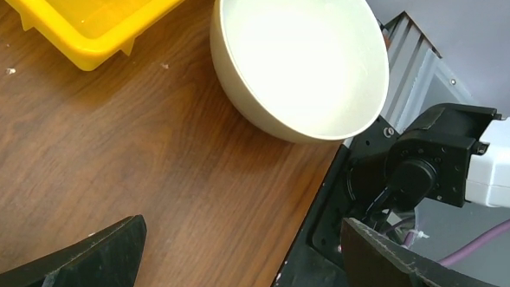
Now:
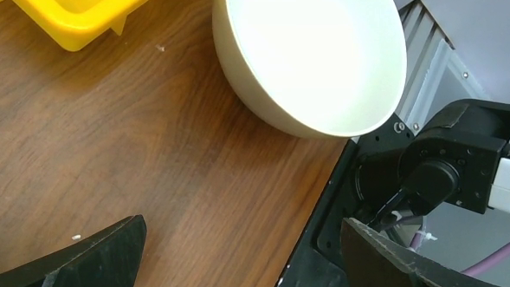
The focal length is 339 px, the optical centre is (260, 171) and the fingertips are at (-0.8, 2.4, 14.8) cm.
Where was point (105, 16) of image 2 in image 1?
[116, 41]
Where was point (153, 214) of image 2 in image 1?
[160, 214]
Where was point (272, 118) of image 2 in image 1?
[266, 126]
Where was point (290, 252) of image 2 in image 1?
[287, 249]
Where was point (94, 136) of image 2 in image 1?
[107, 145]
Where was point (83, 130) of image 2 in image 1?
[98, 140]
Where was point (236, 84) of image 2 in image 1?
[233, 96]
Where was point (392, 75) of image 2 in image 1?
[376, 84]
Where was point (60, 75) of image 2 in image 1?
[77, 92]
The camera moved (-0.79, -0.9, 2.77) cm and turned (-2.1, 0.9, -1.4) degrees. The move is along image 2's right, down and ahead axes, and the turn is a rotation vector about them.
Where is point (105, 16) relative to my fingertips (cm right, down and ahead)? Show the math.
Same point in image 1: (116, 41)
Lens distortion: small
Corrected for the turn = (116, 41) rotated by (2.1, -0.9, 1.4) degrees = (111, 22)
Shift in x = 111 − 105 = 6 px, too small to triangulate
Depth by eye ≈ 20.5 cm
Right of the camera = (x − centre x) × depth / focal length = (105 − 260) × 20.5 / 339 = -9.4 cm
Down from the camera = (y − centre y) × depth / focal length = (16 − 171) × 20.5 / 339 = -9.4 cm
From the fingertips = (right, down, depth) − fingertips = (-9.4, -9.4, 20.5) − (-0.8, 2.4, 14.8) = (-8.6, -11.8, 5.7) cm
Between the fingers? no
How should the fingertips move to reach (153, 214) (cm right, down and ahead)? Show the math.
Same point in image 1: (160, 214)
Lens distortion: small
Corrected for the turn = (160, 214) rotated by (2.1, -0.9, 1.4) degrees = (154, 199)
Shift in y = 199 − 214 = -15 px
Pixels from centre = 199 − 171 = 28 px
Depth = (focal length × move down − pixels from centre × move ahead) / shift = (339 × (-0.9) − 28 × 2.77) / (-15) = (-305.1 − 77.56) / (-15) = -382.66 / (-15) = 25.5 cm
Right of the camera = (x − centre x) × depth / focal length = (153 − 260) × 25.5 / 339 = -8.0 cm
Down from the camera = (y − centre y) × depth / focal length = (214 − 171) × 25.5 / 339 = 3.2 cm
From the fingertips = (right, down, depth) − fingertips = (-8.0, 3.2, 25.5) − (-0.8, 2.4, 14.8) = (-7.2, 0.8, 10.7) cm
Between the fingers? no
